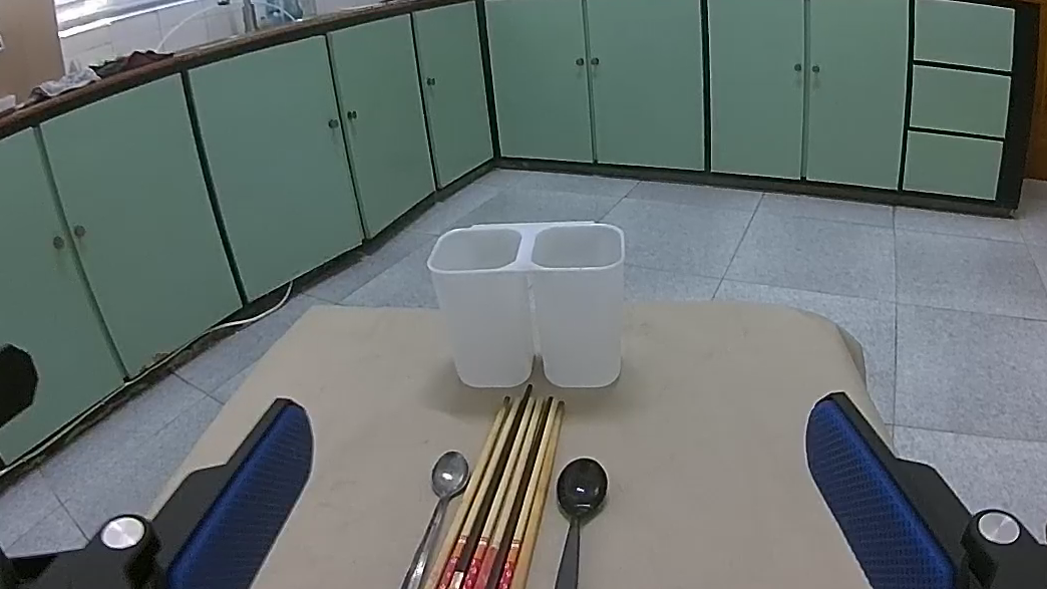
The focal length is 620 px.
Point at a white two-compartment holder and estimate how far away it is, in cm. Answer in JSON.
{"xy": [516, 290], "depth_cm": 46.2}
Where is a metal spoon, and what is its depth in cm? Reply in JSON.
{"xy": [449, 471], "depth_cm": 41.6}
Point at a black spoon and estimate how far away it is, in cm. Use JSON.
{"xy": [584, 485], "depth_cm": 38.7}
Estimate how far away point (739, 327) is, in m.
0.560
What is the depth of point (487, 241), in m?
0.511
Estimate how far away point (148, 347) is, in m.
1.303
